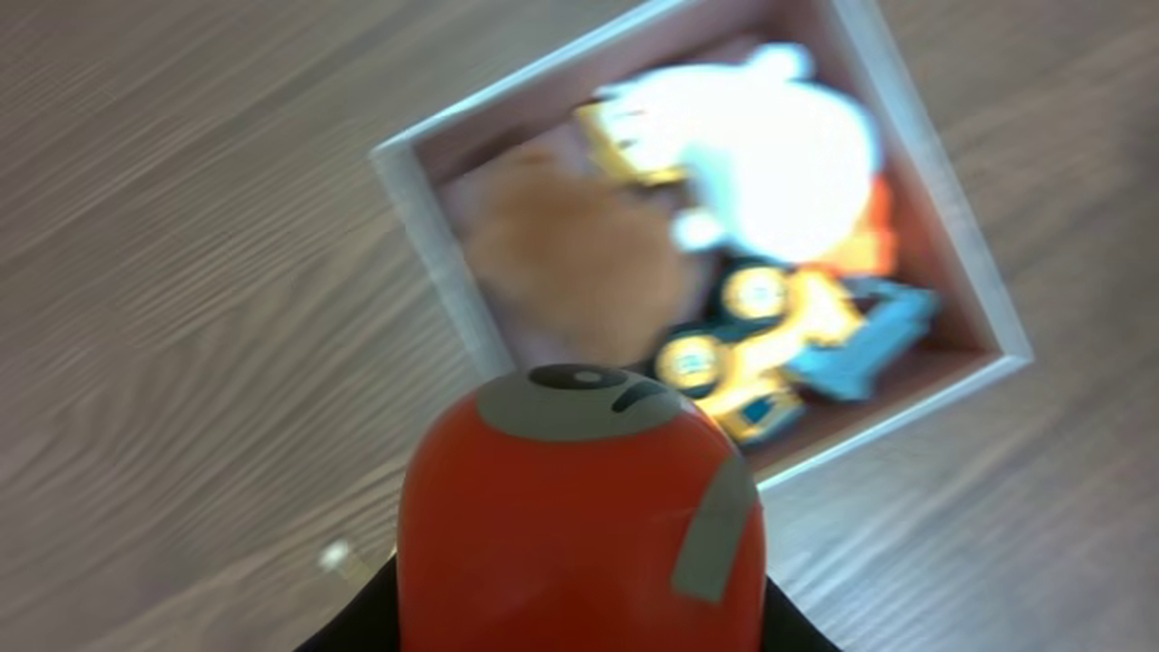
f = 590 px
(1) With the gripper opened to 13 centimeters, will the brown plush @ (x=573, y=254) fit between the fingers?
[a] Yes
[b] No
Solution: a
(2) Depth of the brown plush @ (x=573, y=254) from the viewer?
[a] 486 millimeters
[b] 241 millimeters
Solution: b
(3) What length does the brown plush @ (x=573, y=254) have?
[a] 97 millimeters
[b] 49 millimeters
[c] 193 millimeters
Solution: a
